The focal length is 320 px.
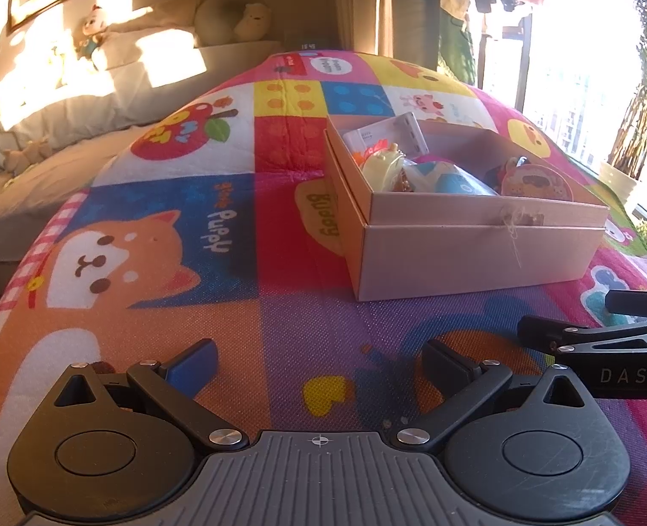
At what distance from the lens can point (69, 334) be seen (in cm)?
14.4

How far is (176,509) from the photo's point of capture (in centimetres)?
3.7

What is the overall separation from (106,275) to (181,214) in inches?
3.76

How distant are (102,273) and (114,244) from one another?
39mm

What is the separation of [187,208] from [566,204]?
0.305m

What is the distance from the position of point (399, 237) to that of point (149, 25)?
1.326 meters

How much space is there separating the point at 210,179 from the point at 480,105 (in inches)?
18.26

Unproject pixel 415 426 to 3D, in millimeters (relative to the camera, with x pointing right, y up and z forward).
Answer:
(21, -37, 63)

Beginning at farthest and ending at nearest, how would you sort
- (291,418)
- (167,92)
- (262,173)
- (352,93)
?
(167,92), (352,93), (262,173), (291,418)

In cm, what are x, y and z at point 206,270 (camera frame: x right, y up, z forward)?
(-7.9, -0.5, 20.5)

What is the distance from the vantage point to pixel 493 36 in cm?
172.0

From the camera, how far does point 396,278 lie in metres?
0.174

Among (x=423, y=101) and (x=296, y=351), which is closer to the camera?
(x=296, y=351)

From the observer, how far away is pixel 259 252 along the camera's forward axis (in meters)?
0.224

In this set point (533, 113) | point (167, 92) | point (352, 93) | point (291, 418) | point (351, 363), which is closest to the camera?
point (291, 418)

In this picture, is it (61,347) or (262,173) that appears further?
(262,173)

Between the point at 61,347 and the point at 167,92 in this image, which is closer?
the point at 61,347

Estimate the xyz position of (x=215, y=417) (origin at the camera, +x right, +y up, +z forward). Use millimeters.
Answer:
(-26, -37, 67)

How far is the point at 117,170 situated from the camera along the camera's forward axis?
0.301m

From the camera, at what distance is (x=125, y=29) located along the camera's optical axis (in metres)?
0.810

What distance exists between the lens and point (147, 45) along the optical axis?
825 mm

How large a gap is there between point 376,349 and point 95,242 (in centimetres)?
23.9

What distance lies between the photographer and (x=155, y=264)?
20.6 cm
